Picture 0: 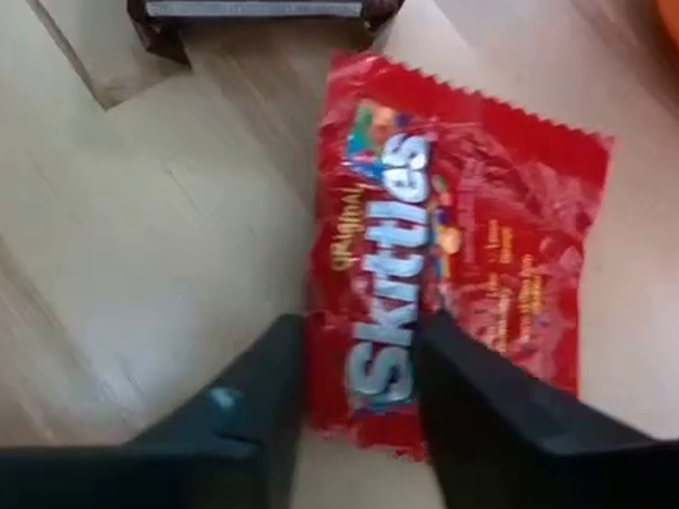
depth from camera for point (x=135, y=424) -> 0.095 m
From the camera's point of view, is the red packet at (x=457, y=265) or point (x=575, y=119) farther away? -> point (x=575, y=119)
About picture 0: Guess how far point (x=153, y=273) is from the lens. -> 0.101 m
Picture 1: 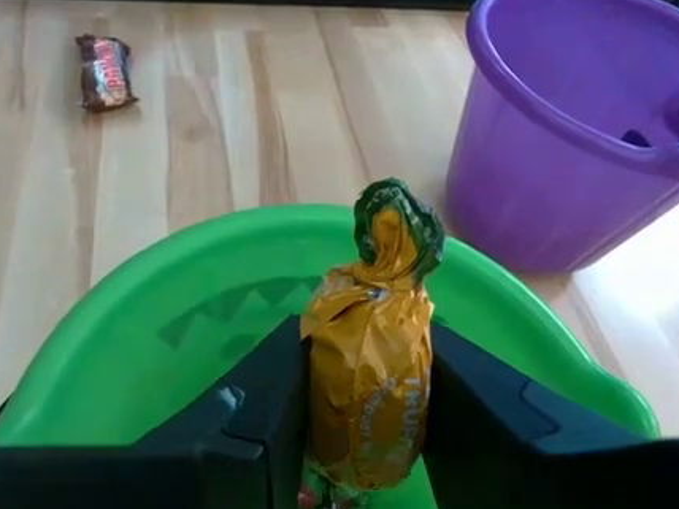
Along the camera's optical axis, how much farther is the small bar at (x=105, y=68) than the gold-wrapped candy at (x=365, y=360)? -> 0.292 m
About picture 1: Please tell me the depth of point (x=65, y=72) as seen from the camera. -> 0.390 m
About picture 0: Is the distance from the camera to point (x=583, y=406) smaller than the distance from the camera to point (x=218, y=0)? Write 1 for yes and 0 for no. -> 1
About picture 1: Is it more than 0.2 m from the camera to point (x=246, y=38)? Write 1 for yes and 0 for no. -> 1
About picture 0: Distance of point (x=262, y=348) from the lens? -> 0.086 m
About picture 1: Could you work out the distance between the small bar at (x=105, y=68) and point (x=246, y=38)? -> 0.133 m
